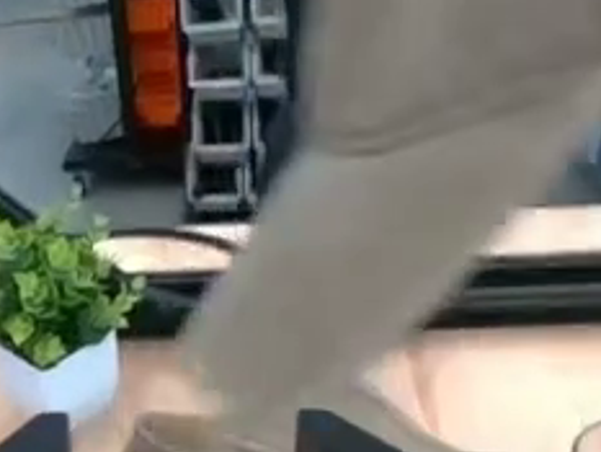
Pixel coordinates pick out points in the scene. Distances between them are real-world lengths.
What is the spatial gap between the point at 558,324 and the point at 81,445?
0.370 meters

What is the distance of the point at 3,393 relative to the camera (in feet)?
1.959

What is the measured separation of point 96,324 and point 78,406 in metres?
0.067

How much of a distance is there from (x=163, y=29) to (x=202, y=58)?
19.07 inches

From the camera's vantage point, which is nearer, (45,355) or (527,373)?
(45,355)

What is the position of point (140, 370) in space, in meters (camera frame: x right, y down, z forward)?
(-0.122, 0.111, 0.629)

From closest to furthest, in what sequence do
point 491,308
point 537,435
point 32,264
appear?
point 32,264 → point 537,435 → point 491,308

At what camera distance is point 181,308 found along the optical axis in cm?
66.1

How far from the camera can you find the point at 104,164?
9.241 ft

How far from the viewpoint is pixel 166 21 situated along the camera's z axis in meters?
2.614

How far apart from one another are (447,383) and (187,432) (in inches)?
8.08

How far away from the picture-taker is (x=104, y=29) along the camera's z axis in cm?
270.6

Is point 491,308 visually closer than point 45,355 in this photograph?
No

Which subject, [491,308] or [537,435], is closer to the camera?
[537,435]

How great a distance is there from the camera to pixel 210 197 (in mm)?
2417

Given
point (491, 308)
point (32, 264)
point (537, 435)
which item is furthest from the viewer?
point (491, 308)

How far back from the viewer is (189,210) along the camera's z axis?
2454 mm

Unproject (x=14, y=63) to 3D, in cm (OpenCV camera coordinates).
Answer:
(-139.6, -80.9, 398.1)

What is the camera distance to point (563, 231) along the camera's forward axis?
0.795m

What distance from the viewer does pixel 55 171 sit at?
286.9cm

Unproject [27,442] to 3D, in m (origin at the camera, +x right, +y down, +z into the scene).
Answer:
(-0.030, 0.024, 0.086)

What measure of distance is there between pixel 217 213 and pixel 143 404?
1816 millimetres

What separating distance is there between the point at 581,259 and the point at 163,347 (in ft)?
1.109
